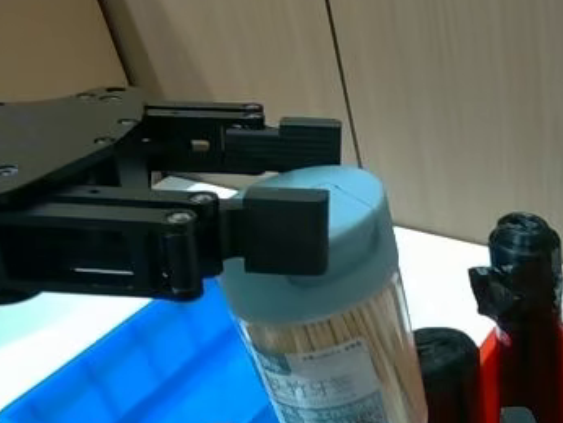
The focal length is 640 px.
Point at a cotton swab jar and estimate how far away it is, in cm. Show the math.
Position in the image: (332, 366)
Edge pixels: (245, 340), (408, 309)
Size in the image = sqrt((408 - 245)^2 + (340 - 309)^2) = 166 px
Physical size: about 4.5 cm
Distance from the camera = focal length * physical size / size in the image = 640 * 4.5 / 166 = 17.3 cm
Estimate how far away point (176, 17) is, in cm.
77.0
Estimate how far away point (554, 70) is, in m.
0.511
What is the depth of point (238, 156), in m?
0.194
